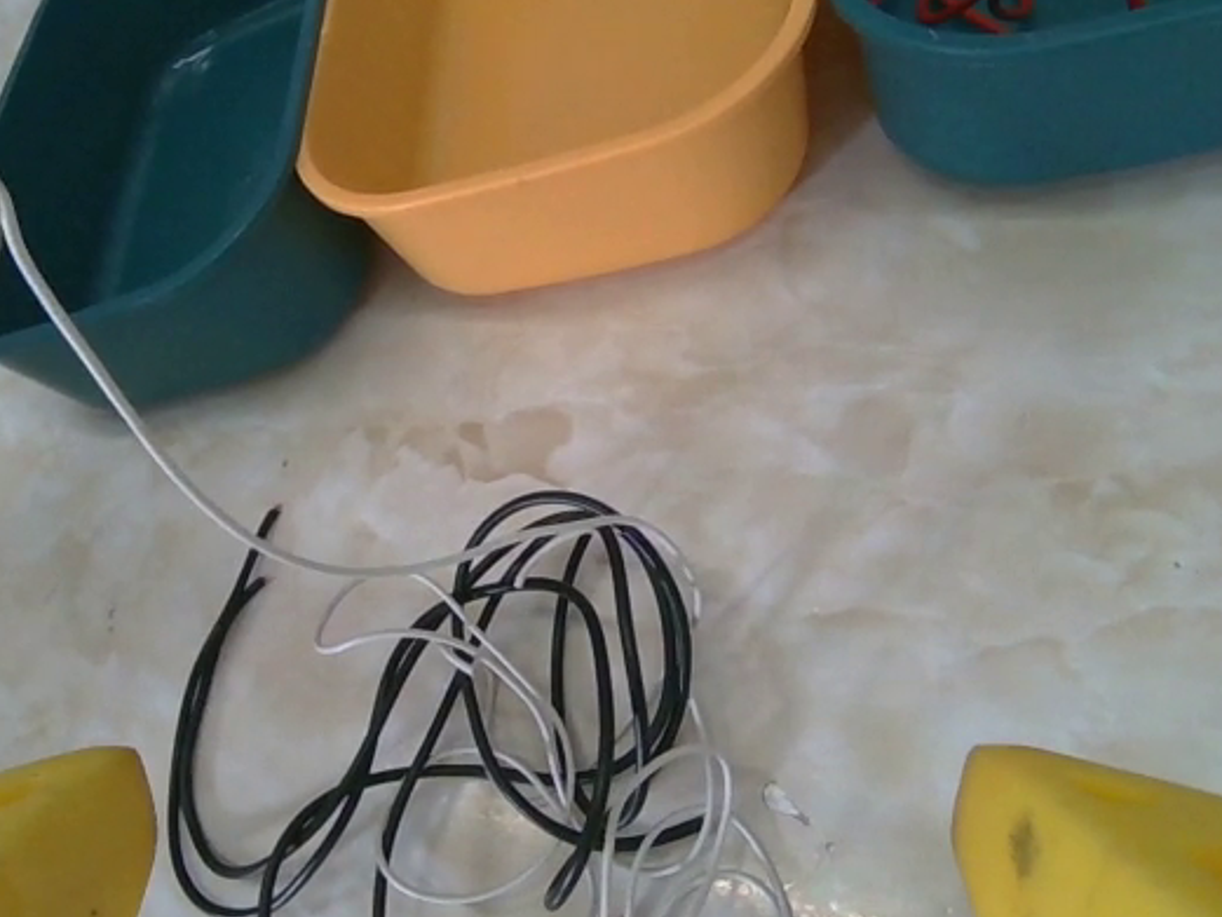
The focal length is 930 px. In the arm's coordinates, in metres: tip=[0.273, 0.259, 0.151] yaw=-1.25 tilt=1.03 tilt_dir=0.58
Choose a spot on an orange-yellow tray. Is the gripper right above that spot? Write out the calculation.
Orange-yellow tray: pixel (550, 179)
Spot straight below the gripper: (791, 894)
Gap right in the picture: about -0.030 m
Gap up in the picture: about 0.169 m
Picture right, in the arm's axes = (cos(yaw), sin(yaw)) = (cos(-1.25), sin(-1.25)) = (0.315, -0.949)
Picture up, in the arm's axes = (-sin(yaw), cos(yaw)) = (0.949, 0.315)
Move = gap right * picture right + gap up * picture up = -0.030 * (0.315, -0.949) + 0.169 * (0.949, 0.315) = (0.151, 0.082) m
New position = tip + move = (0.273, 0.259) + (0.151, 0.082) = (0.424, 0.341) m
Length of the move = sqrt(0.151^2 + 0.082^2) = 0.172 m
Lined up (within 0.02 m)? 0.172 >= 0.02, so no
